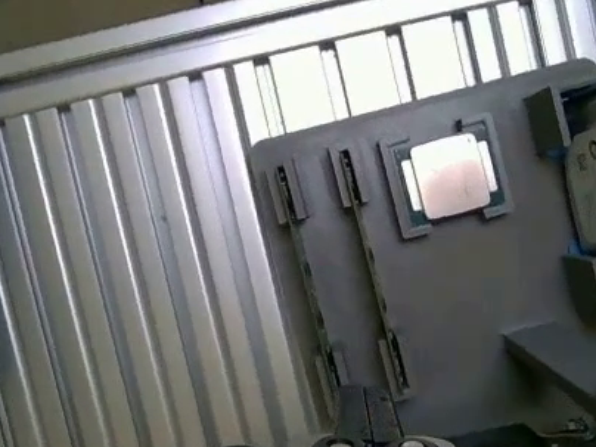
> Give me the range from the camera to the ribbed table seen at [140, 320]. Use a full sentence.
The camera sees the ribbed table seen at [140, 320] at a depth of 0.347 metres.
> Distance of the surface at [136, 255] from the lens? Use a full sentence.
The photo places the surface at [136, 255] at a depth of 0.349 metres.
> Could you estimate how far the grey holder seen at [494, 304] is from the camera? Use a full sentence.
The distance from the camera to the grey holder seen at [494, 304] is 0.332 metres.
> Is the square chip seen at [449, 182] more distant from the camera than 0.4 metres? Yes or no?
no
> depth of the surface at [356, 50]
Use a full sentence.
The depth of the surface at [356, 50] is 0.342 metres.
> How far is the ram seen at [372, 278] from where the picture was taken? Use a full sentence.
The distance from the camera to the ram seen at [372, 278] is 0.334 metres.
